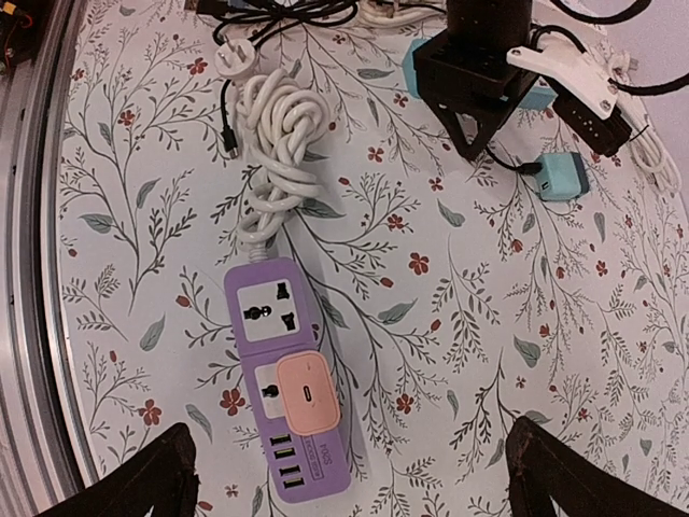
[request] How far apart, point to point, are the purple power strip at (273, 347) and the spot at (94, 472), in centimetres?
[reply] Around 18.9 centimetres.
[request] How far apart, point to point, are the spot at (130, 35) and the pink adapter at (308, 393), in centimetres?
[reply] Around 36.4 centimetres.
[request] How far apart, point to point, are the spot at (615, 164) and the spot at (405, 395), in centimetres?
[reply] Around 35.0 centimetres.
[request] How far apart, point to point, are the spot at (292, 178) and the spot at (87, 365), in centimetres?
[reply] Around 20.5 centimetres.
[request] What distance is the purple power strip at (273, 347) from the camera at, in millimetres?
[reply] 216 millimetres.
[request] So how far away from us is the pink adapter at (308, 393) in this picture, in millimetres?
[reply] The pink adapter at (308, 393) sits about 174 millimetres away.
